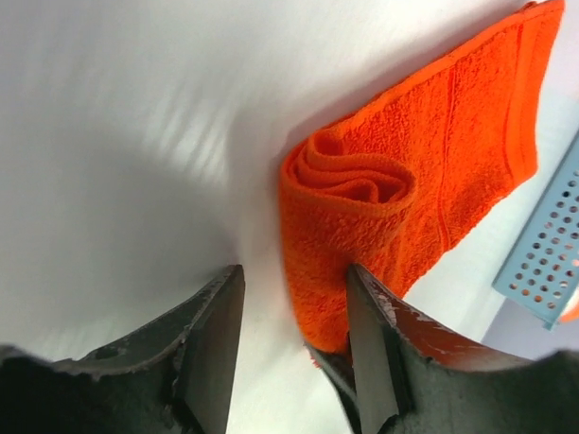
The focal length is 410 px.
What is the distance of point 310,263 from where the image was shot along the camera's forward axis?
0.490 feet

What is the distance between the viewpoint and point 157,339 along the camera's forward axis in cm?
8.0

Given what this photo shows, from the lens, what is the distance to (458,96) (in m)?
0.19

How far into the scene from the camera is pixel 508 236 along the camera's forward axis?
47.8 cm

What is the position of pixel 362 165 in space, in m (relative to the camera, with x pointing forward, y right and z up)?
(0.149, 0.027, 0.019)

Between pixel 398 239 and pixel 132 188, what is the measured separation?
13.2cm

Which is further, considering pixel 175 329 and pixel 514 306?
pixel 514 306

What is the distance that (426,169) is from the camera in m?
0.20

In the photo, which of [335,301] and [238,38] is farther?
[335,301]

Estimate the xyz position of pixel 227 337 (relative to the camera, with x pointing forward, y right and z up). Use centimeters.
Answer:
(11.6, -1.8, -3.4)

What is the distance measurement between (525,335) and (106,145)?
78.8 centimetres

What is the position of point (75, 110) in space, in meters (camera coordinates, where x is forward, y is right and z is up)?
(0.090, -0.047, 0.023)

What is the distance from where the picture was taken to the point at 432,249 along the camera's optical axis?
0.783ft

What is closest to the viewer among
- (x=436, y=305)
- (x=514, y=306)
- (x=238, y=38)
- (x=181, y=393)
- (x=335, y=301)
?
(x=181, y=393)

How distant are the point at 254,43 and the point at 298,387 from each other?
0.625 feet

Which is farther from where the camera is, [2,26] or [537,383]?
[2,26]

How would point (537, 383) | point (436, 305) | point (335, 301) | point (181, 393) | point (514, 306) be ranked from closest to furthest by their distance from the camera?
1. point (537, 383)
2. point (181, 393)
3. point (335, 301)
4. point (436, 305)
5. point (514, 306)

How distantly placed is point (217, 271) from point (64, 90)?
77 millimetres

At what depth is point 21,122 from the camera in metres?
0.08

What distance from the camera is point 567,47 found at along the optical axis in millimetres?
331

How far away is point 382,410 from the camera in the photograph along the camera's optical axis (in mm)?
87

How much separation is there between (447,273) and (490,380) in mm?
335

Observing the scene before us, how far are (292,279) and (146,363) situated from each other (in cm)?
9.9
